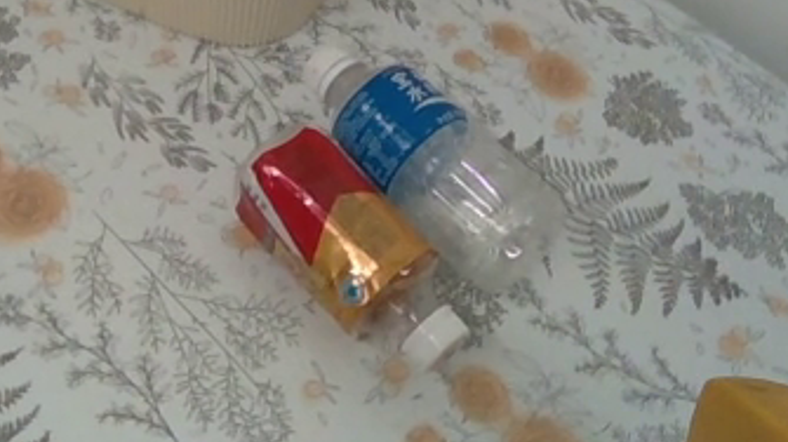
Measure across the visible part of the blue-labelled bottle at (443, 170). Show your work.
Physical size ≈ 16.7 cm
Edges: (321, 48), (537, 264)
Size in the image = √((537 - 321)² + (264 - 48)²) = 305 px
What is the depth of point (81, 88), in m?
0.55
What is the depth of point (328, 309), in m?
0.45
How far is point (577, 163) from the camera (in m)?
0.55
